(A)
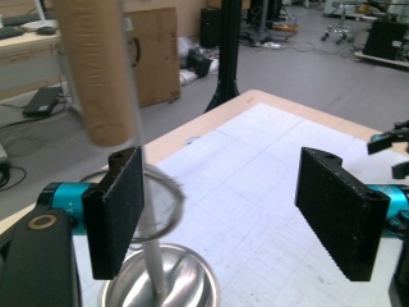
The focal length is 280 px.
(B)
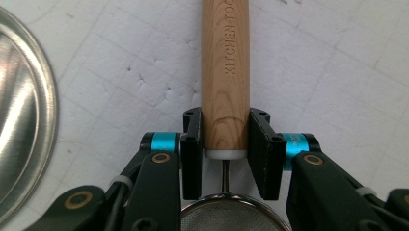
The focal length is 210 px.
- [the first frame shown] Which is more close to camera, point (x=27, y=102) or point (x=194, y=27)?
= point (x=27, y=102)
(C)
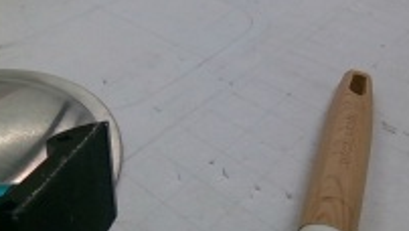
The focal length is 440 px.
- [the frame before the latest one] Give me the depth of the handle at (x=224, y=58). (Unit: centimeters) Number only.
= 8
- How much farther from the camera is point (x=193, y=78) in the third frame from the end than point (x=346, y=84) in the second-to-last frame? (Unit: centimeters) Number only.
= 235
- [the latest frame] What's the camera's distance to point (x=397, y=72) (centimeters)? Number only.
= 27
